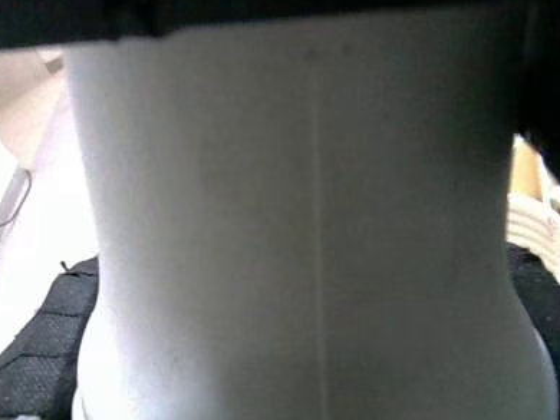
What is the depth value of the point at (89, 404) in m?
0.062

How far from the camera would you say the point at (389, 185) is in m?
0.056

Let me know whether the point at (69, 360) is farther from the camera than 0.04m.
yes

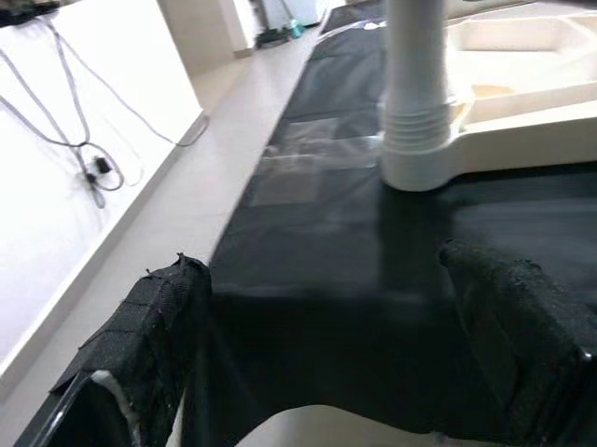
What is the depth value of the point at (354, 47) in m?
0.588

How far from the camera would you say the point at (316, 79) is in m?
0.517

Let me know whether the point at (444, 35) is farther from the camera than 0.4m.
no

